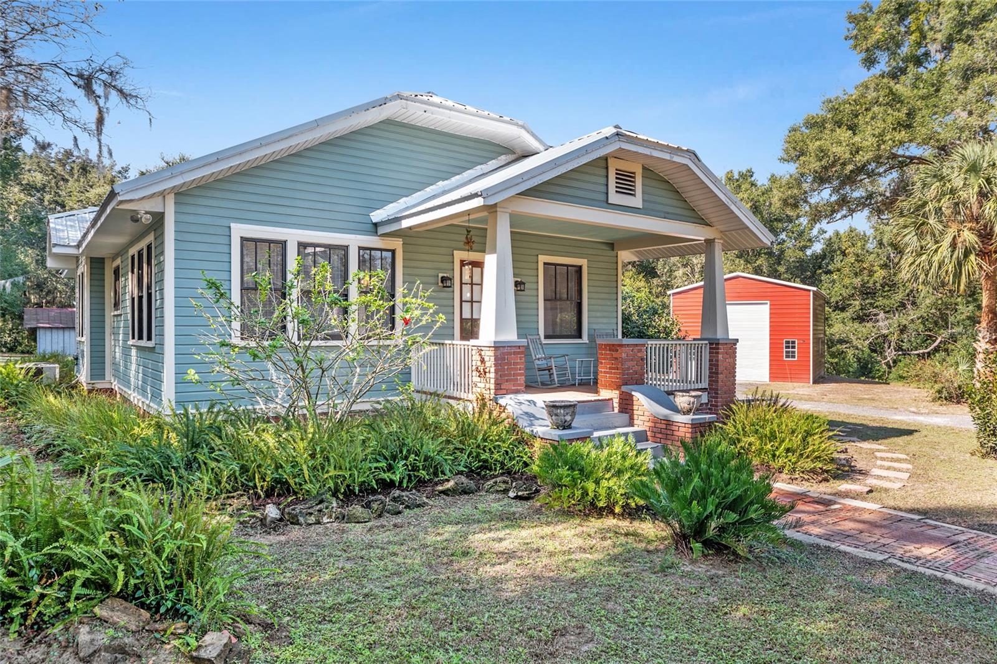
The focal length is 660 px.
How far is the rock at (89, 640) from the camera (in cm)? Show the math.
Edges: (84, 624), (84, 661)
Physical span ≈ 20.0 cm
Apparent span = 661 − 624 = 37 px
Distance from the camera = focal length × physical span ÷ apparent span = 660 × 20.0 ÷ 37 = 356.8 cm
